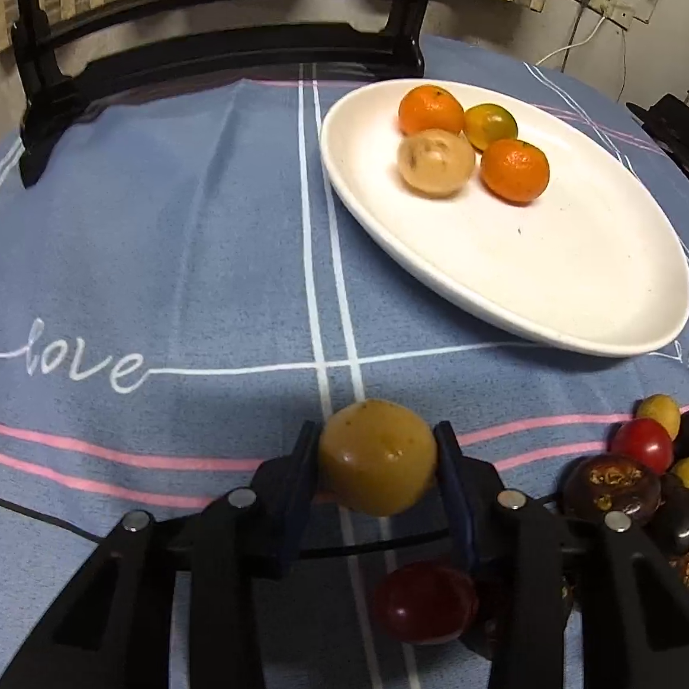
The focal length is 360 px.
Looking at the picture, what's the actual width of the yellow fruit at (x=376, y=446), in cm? ~3.5 centimeters.
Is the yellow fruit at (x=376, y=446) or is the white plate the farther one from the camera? The white plate.
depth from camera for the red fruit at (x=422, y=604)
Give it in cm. ~8.5 centimeters.
